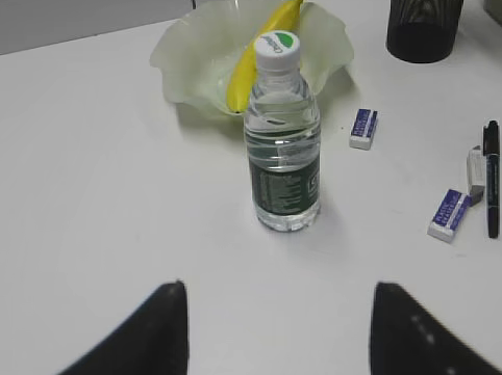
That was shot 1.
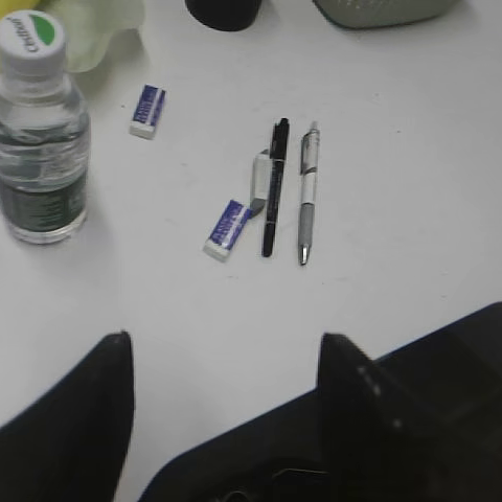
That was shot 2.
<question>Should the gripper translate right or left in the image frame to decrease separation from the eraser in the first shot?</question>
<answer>right</answer>
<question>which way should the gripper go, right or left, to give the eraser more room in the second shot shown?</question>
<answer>right</answer>
